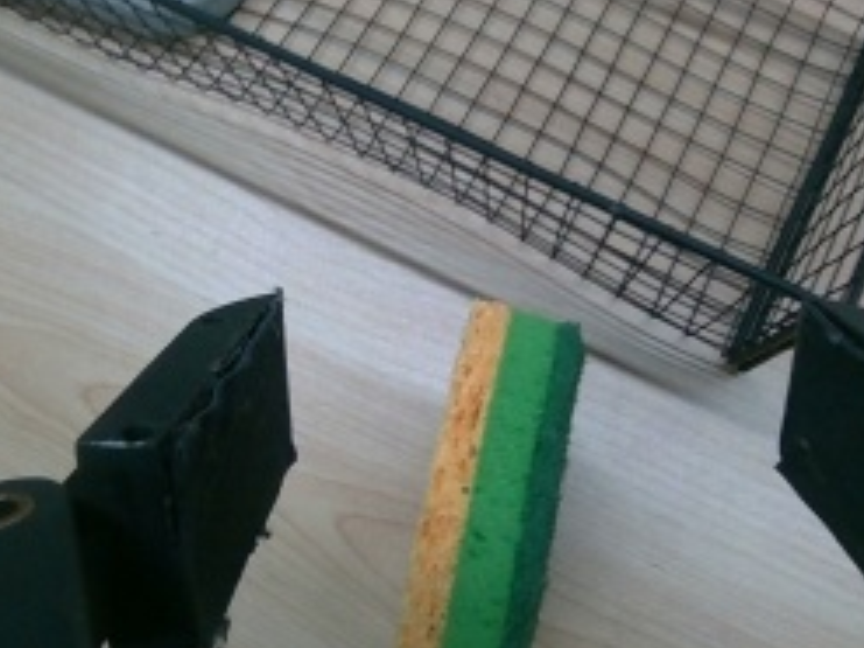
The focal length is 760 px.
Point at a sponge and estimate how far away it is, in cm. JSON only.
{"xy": [473, 593], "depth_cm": 14.4}
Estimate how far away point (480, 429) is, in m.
0.153
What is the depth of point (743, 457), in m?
0.245
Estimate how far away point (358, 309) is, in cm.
26.3
